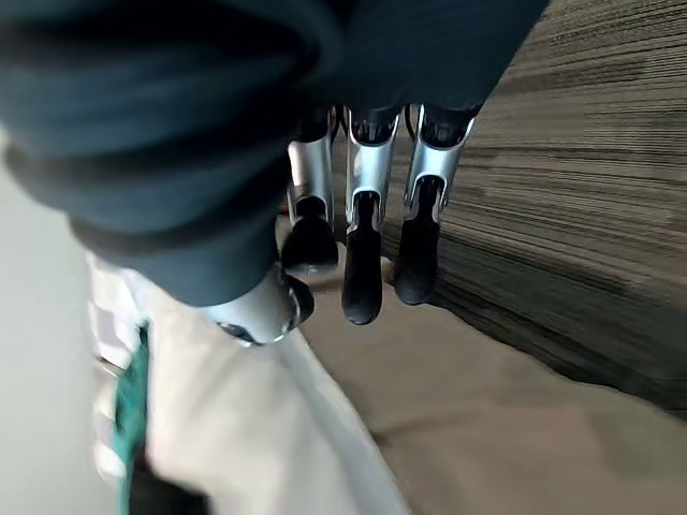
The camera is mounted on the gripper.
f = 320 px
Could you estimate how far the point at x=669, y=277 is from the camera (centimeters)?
45.0 centimeters

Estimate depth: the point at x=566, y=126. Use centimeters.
54.1 centimeters

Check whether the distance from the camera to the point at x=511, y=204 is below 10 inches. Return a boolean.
False

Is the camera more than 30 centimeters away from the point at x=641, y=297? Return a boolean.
True

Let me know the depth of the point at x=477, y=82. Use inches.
2.7 inches

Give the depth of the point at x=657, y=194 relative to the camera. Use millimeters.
453 millimeters

